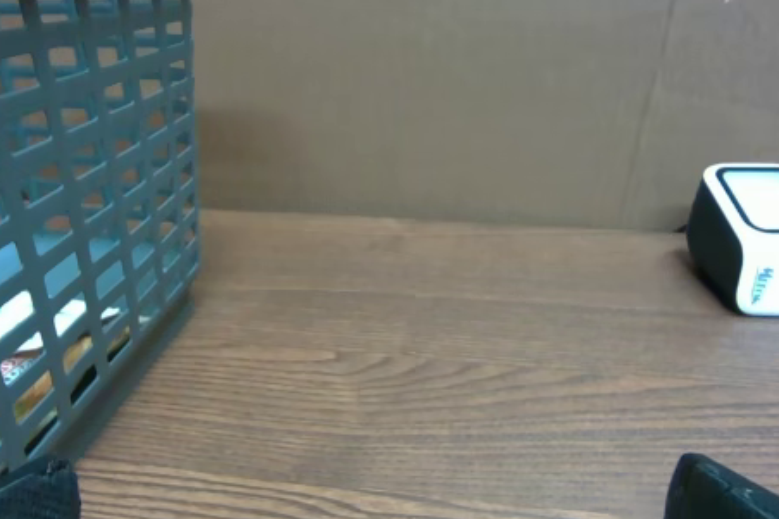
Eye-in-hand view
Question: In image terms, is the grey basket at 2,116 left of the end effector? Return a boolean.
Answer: true

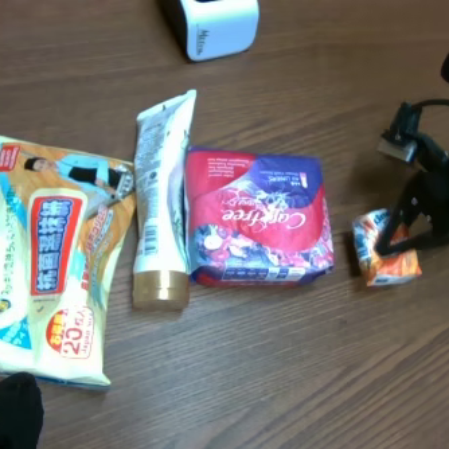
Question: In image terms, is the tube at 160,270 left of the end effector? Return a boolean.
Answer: true

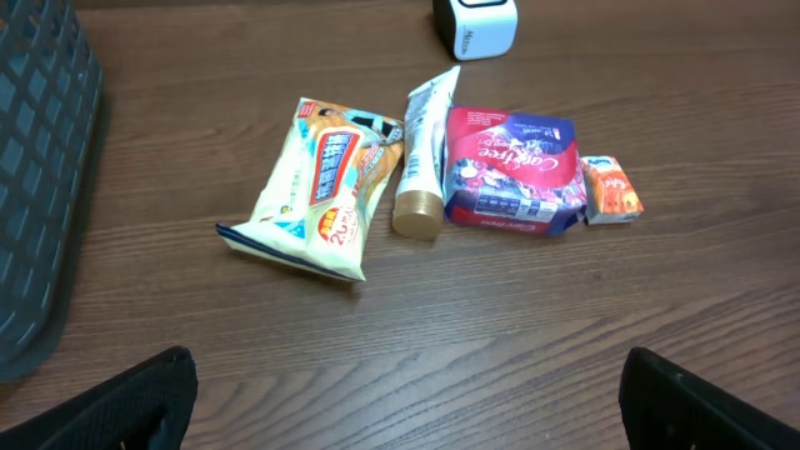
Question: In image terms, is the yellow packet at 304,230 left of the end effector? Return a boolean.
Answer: true

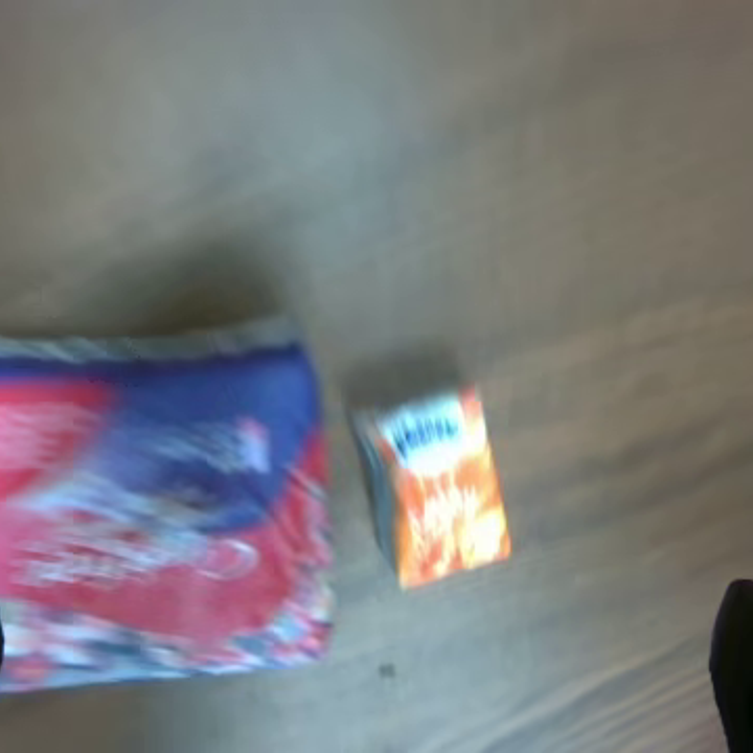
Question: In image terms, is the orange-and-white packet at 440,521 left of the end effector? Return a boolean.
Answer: false

